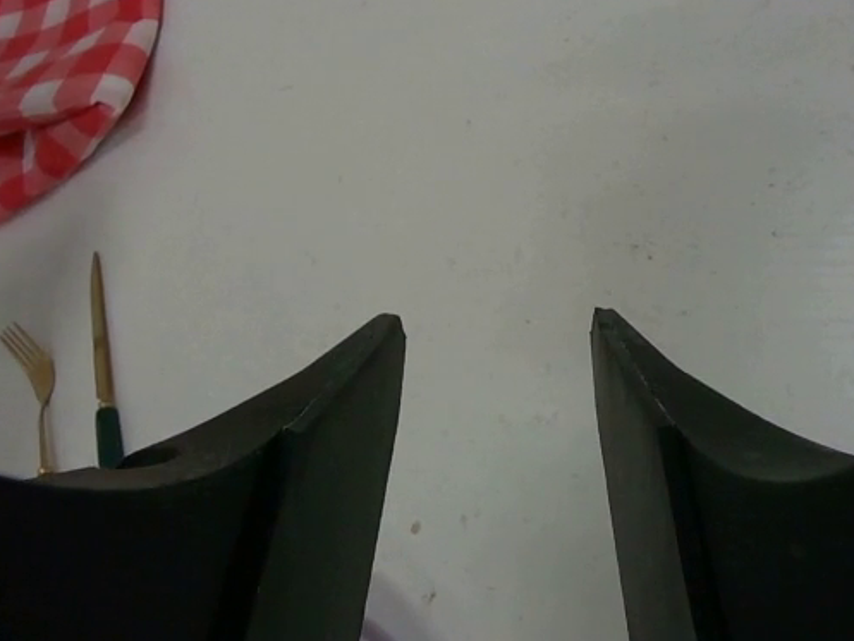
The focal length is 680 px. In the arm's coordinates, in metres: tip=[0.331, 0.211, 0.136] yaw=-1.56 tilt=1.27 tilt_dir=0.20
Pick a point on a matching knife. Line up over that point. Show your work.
Matching knife: pixel (110, 442)
Where the gripper would land: (661, 381)
Error right in the picture ≈ -0.338 m
Error up in the picture ≈ -0.009 m
Picture right, in the arm's axes = (cos(yaw), sin(yaw)) = (cos(-1.56), sin(-1.56)) = (0.011, -1.000)
Picture up, in the arm's axes = (-sin(yaw), cos(yaw)) = (1.000, 0.011)
Move = error right × picture right + error up × picture up = -0.338 × (0.011, -1.000) + (-0.009) × (1.000, 0.011) = (-0.013, 0.338) m
New position = tip + move = (0.331, 0.211) + (-0.013, 0.338) = (0.318, 0.549) m
Distance to move = √((-0.013)² + 0.338²) = 0.338 m
Already lined up (within 0.02 m)? 0.338 ≥ 0.02, so no
